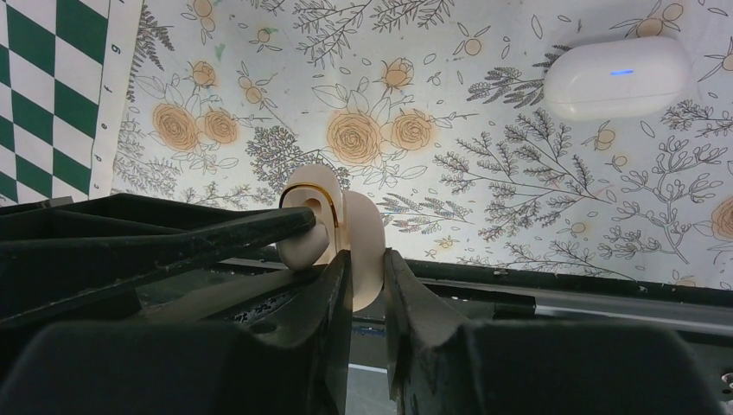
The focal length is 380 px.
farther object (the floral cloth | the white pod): The floral cloth.
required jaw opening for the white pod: 3.9 centimetres.
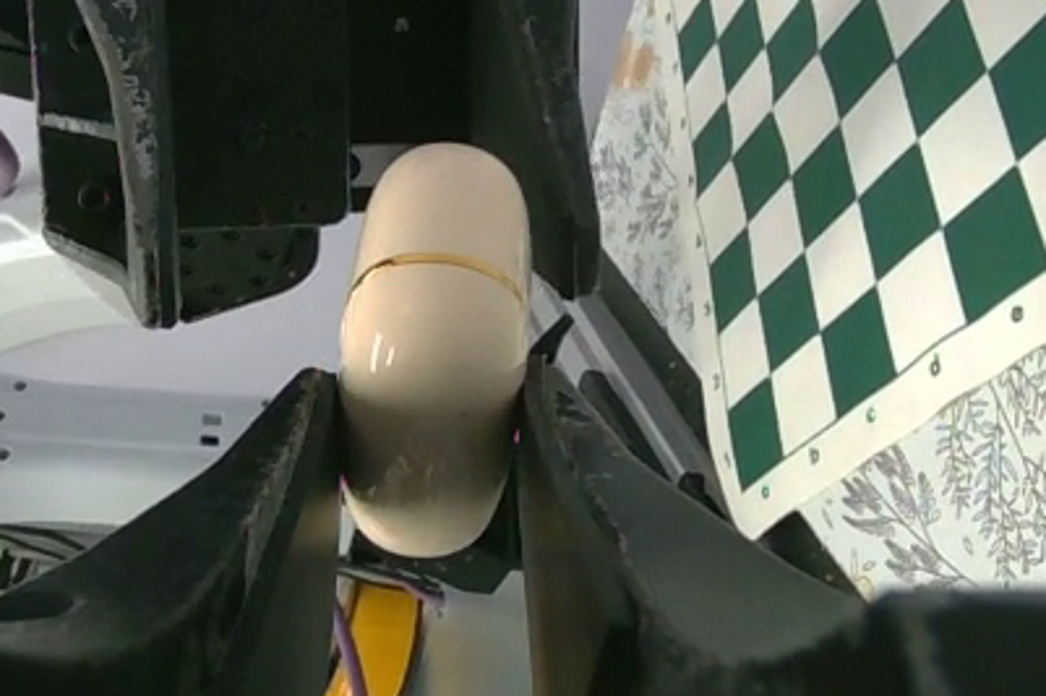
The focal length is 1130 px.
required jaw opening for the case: 2.2 centimetres.
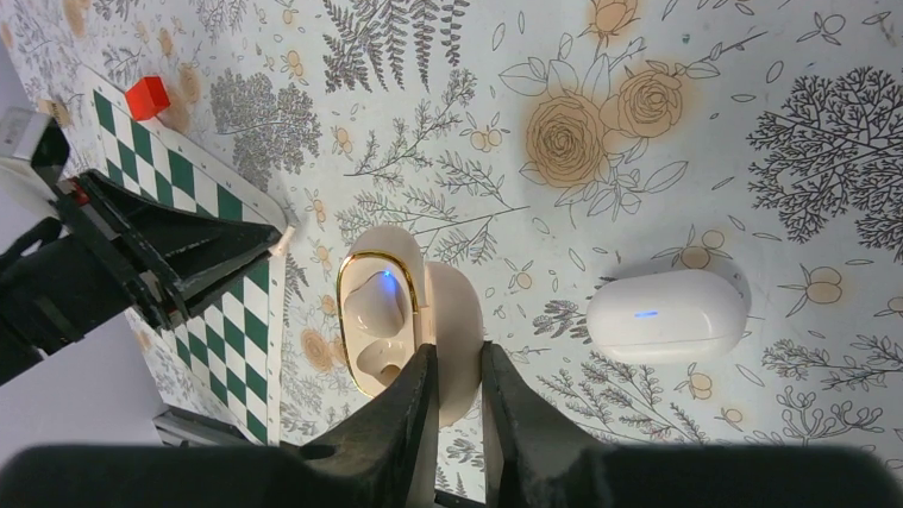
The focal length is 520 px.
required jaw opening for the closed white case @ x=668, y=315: 3.9 centimetres.
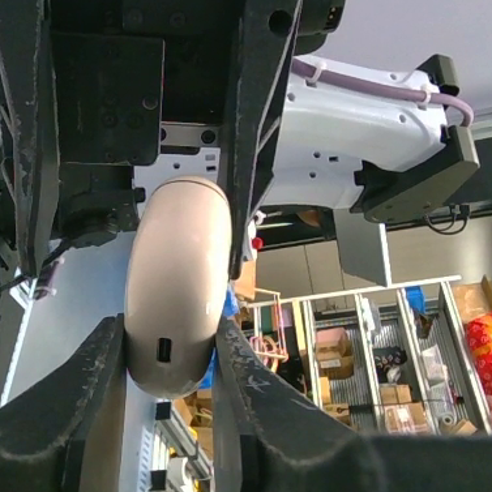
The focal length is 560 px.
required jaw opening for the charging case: 2.2 centimetres.
